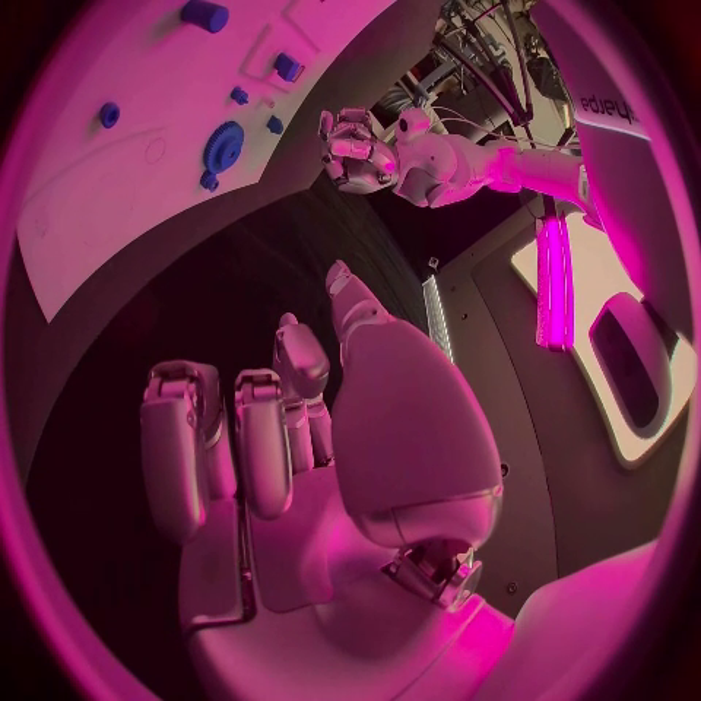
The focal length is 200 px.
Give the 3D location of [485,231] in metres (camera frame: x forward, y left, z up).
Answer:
(2.351, -2.150, 1.455)

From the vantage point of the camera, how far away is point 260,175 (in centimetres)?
32.1

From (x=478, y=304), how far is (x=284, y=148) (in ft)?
7.484

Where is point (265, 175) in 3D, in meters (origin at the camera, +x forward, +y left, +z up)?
(0.344, 0.175, 0.304)

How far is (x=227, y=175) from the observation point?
0.229 metres

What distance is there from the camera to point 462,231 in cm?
243.2

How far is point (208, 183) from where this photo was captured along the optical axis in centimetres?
18.7

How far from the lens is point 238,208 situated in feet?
1.144

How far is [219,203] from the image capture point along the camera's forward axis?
0.903ft

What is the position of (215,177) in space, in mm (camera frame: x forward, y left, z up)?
(191, 175, 187)

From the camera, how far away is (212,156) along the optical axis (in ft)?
0.527

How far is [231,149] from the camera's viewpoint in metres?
0.171

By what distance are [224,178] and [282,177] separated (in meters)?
0.246

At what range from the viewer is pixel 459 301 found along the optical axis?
217.1 cm
